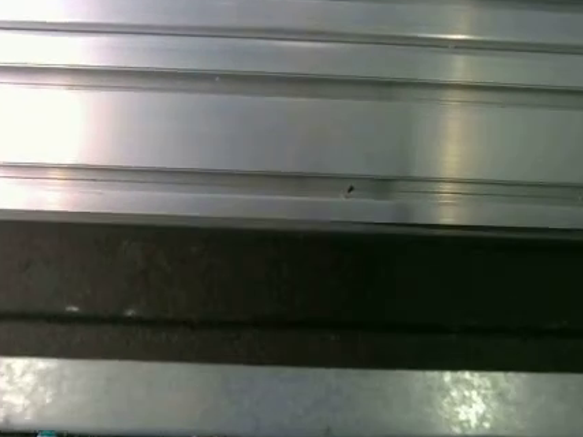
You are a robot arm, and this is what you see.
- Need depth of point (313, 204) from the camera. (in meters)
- The camera is 0.221 meters from point (313, 204).
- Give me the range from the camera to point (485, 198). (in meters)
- That's 0.217 meters.
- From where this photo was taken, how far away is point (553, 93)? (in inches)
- The camera is 8.6 inches from point (553, 93).
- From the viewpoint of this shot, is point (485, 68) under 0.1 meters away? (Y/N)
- N
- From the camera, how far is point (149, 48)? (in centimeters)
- 21.0 centimeters or so.
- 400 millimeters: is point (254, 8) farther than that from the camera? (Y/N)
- N
